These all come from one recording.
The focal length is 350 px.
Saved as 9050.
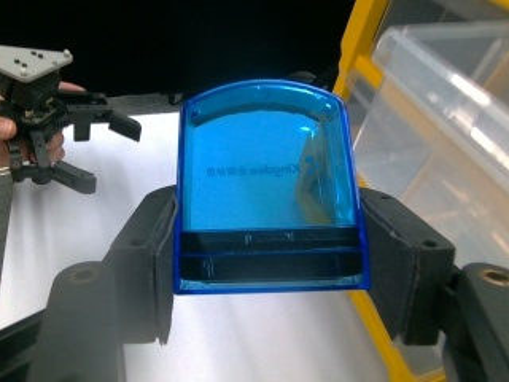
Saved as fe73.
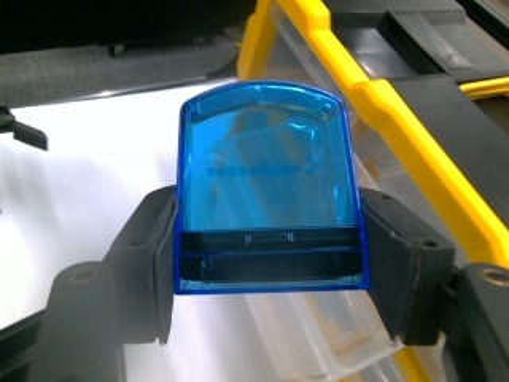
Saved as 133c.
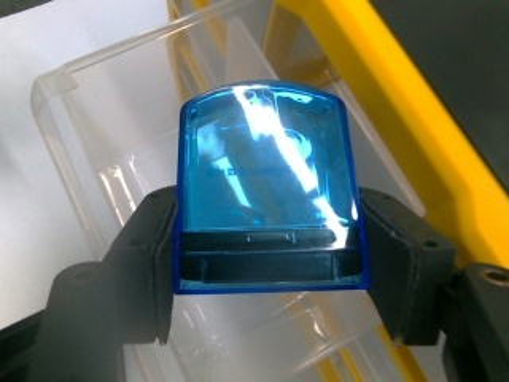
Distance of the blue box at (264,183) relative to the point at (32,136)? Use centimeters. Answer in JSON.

{"estimate_cm": 41.8}

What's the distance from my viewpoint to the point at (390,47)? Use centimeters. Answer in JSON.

{"estimate_cm": 9.9}

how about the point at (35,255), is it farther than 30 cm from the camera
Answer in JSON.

{"estimate": true}

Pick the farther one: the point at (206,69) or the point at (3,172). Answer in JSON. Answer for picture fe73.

{"estimate": "point at (206,69)"}

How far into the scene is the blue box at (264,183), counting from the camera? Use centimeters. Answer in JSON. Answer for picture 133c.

{"estimate_cm": 8.8}

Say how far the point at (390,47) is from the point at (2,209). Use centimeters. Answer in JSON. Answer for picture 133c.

{"estimate_cm": 42.9}

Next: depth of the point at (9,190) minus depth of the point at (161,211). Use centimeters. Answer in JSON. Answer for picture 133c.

{"estimate_cm": 29.7}

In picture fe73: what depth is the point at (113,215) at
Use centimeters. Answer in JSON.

{"estimate_cm": 44.9}

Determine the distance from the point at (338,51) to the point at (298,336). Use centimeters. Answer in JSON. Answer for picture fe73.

{"estimate_cm": 29.6}

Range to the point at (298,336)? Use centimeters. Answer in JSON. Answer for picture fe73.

{"estimate_cm": 38.3}

